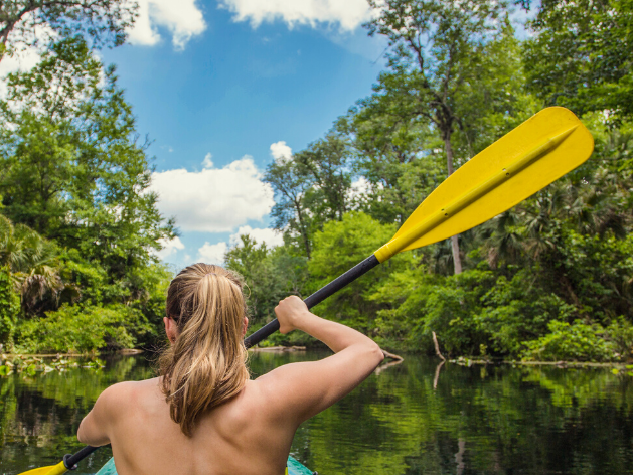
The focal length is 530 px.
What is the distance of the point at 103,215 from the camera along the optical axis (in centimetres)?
2090

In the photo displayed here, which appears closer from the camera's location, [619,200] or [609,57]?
[609,57]

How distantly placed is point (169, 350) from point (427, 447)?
175 inches

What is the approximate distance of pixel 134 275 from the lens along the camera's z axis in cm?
2155

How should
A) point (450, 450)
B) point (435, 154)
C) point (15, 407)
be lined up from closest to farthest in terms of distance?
point (450, 450), point (15, 407), point (435, 154)

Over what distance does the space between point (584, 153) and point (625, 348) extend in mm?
12377

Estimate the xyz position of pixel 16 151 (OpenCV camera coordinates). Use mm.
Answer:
(-12071, -3490, 20106)

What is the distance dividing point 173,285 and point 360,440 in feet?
14.9

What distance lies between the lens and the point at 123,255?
69.1ft

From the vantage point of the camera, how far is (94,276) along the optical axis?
1947 cm

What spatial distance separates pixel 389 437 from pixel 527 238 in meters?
11.9

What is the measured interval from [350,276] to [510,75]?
59.1 ft

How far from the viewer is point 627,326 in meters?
14.0

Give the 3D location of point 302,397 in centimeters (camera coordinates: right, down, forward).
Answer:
(-4, 40, 130)

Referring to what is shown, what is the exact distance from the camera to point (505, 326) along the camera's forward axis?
1634cm

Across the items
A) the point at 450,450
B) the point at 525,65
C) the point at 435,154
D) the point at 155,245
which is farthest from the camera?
the point at 435,154

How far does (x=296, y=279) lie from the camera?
35.0m

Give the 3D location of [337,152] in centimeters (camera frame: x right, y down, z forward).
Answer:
(117, -543, 3555)

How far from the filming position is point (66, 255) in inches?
734

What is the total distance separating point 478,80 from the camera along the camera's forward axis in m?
19.1

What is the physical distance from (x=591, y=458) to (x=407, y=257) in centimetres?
2212

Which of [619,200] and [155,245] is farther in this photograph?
[155,245]

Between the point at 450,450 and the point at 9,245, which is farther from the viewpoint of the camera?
the point at 9,245
